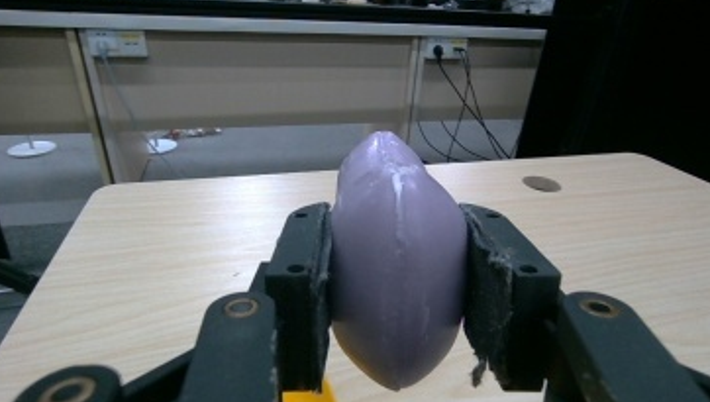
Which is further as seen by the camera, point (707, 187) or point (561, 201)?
point (707, 187)

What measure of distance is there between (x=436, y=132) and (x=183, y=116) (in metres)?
0.90

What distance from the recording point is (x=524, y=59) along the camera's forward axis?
1.50m

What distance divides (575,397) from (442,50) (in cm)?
145.8

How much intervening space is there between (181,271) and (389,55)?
119.8 cm

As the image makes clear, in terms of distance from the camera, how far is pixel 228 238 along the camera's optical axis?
16.17 inches

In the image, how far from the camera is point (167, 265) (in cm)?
36.8

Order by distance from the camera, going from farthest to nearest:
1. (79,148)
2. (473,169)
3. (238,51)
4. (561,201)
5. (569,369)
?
(79,148), (238,51), (473,169), (561,201), (569,369)

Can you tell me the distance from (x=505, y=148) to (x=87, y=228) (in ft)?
5.16

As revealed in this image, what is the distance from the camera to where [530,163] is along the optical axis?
64.8 cm

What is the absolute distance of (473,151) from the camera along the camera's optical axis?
1.68m

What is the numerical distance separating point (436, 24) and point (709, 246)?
1.00m

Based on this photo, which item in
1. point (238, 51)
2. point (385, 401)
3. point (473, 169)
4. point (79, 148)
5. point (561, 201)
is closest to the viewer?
point (385, 401)

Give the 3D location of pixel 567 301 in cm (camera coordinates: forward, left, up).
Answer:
(6.9, -3.5, -1.6)

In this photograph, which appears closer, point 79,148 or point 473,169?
point 473,169

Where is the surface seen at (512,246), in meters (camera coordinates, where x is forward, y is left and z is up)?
(0.082, -0.031, -0.009)

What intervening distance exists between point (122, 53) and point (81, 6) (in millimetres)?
156

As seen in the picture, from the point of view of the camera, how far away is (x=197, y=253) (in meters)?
0.39

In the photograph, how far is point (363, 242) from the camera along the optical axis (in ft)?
0.27

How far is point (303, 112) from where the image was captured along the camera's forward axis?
1.47 meters

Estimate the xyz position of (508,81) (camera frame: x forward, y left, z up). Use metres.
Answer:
(1.532, -0.555, 0.431)

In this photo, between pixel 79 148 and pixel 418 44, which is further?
pixel 79 148

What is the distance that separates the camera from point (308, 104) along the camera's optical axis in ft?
4.76
